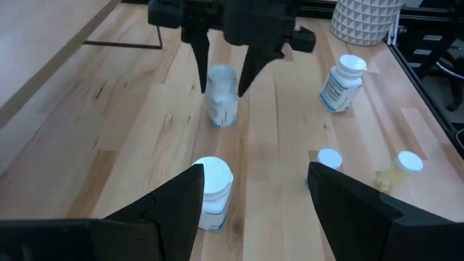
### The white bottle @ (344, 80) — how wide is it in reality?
5.2 cm

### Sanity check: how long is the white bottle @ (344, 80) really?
9.3 cm

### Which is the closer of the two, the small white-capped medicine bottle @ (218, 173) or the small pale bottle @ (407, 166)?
the small white-capped medicine bottle

